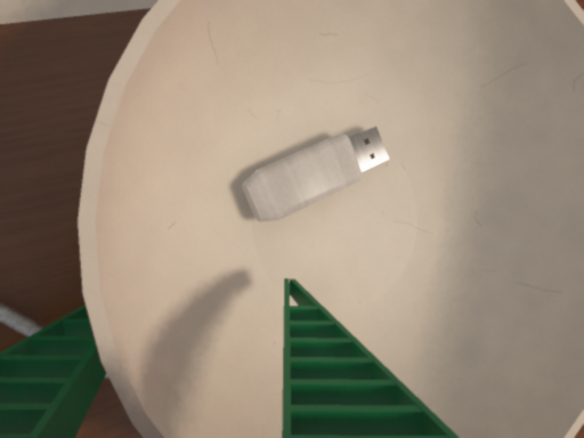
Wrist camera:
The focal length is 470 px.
Query: For the log: distance between the plug at (313, 173) and the bowl at (379, 251) (cm)?
Result: 4.0 centimetres
Query: Please report the distance between the lens and the plug at (313, 173). Report lengths in cm.
Result: 14.9 centimetres
Query: Let me know whether the bowl at (379, 251) is farther from the camera than 7.4 centimetres.
Result: yes
